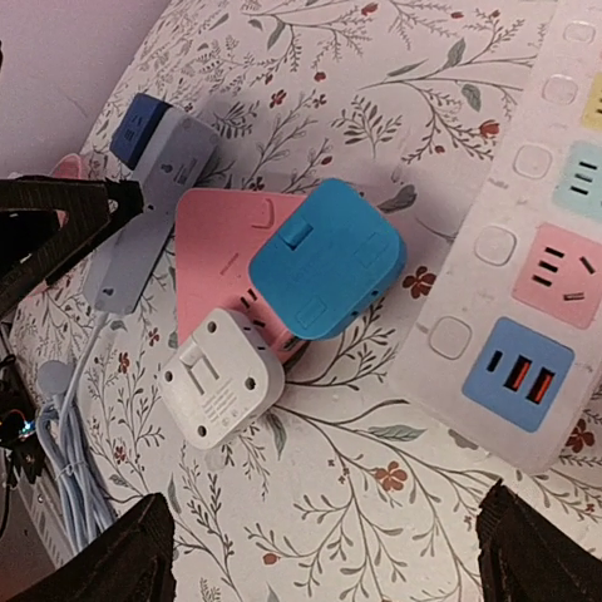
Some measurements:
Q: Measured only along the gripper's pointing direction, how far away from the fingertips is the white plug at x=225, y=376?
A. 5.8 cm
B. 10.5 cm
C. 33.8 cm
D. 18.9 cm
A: B
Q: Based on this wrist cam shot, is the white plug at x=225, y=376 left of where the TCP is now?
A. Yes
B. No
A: A
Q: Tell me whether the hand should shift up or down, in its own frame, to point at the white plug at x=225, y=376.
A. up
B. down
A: B
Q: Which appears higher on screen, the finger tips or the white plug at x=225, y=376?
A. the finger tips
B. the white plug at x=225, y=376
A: B
